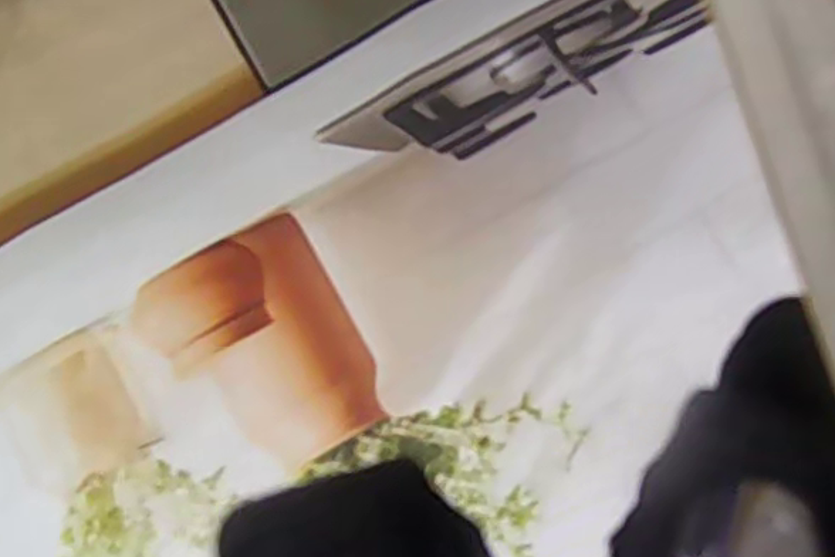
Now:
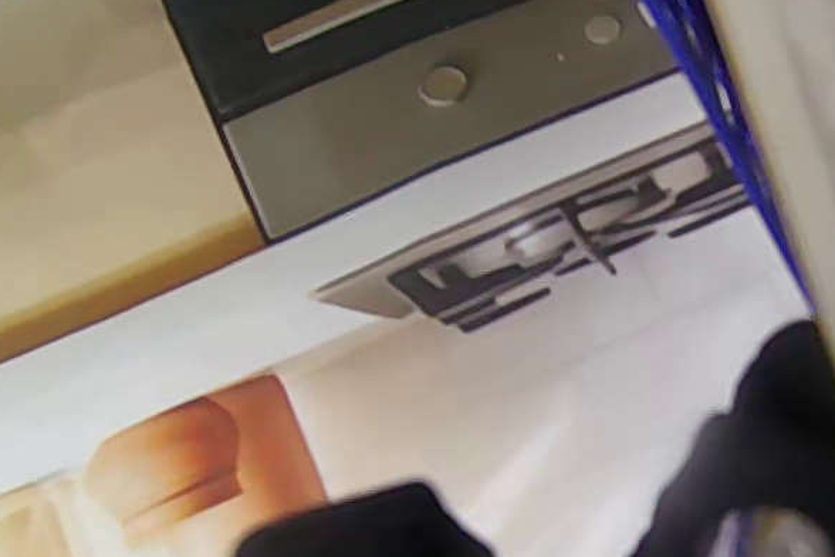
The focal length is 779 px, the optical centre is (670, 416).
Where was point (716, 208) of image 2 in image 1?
[686, 23]
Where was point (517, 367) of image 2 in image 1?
[508, 189]
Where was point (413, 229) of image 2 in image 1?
[402, 66]
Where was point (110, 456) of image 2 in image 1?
[148, 299]
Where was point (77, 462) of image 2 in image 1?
[120, 307]
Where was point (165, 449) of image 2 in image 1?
[197, 290]
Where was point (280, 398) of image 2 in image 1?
[296, 234]
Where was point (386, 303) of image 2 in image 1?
[385, 138]
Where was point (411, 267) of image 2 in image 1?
[403, 103]
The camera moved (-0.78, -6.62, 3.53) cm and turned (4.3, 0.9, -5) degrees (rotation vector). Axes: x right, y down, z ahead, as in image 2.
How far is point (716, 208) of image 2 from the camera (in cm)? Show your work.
Match in image 1: (686, 23)
Lens distortion: small
With the camera's turn undone = (686, 23) rotated by (-4.3, -0.9, 5) degrees = (704, 96)
Parallax in y = 96 - 208 = -112 px
Pixels from centre = 96 - 416 = -320 px
Depth = (focal length × move down - pixels from centre × move ahead) / parallax = (779 × (-6.62) - (-320) × 3.53) / (-112) = (-5156.98 - (-1129.6)) / (-112) = -4027.38 / (-112) = 36.0 cm
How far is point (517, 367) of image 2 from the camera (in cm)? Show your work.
Match in image 1: (508, 189)
Lens distortion: small
With the camera's turn undone = (508, 189) rotated by (-4.3, -0.9, 5) degrees = (516, 237)
Parallax in y = 237 - 367 = -130 px
Pixels from centre = 237 - 416 = -179 px
Depth = (focal length × move down - pixels from centre × move ahead) / parallax = (779 × (-6.62) - (-179) × 3.53) / (-130) = (-5156.98 - (-631.87)) / (-130) = -4525.11 / (-130) = 34.8 cm
